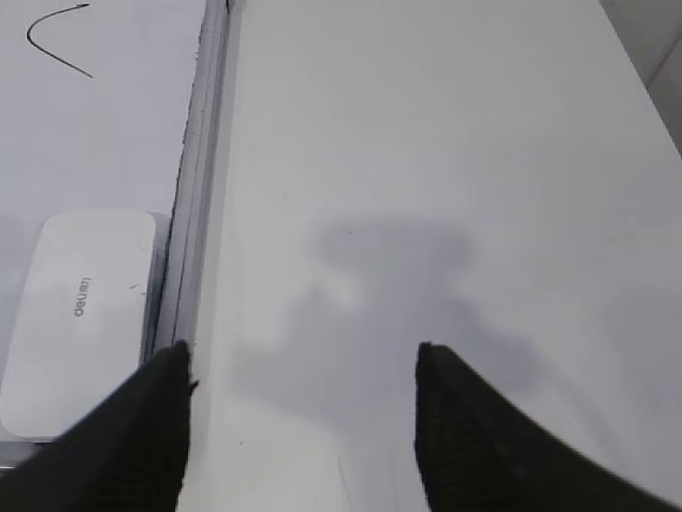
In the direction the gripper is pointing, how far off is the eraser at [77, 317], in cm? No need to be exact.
15 centimeters
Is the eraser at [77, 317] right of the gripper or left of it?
Left
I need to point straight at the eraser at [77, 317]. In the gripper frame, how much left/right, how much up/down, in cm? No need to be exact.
11 centimeters to the left, then 7 centimeters down
